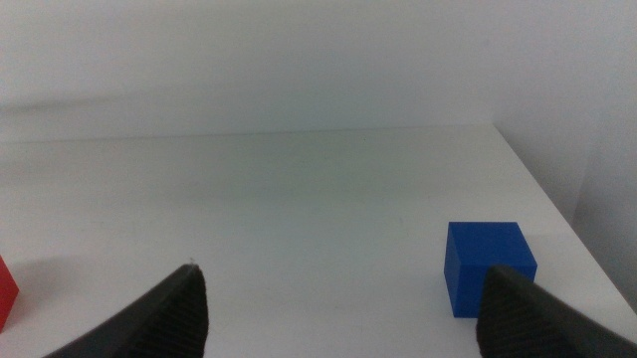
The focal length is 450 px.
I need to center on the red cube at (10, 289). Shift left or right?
Left
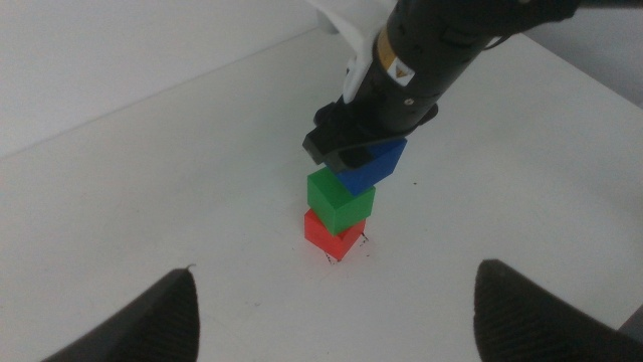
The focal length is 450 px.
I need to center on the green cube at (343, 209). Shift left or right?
Right
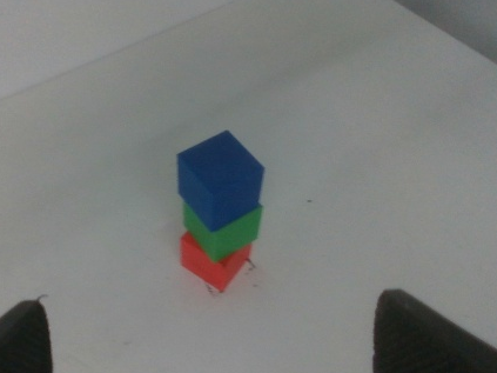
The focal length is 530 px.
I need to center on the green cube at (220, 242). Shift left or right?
Right
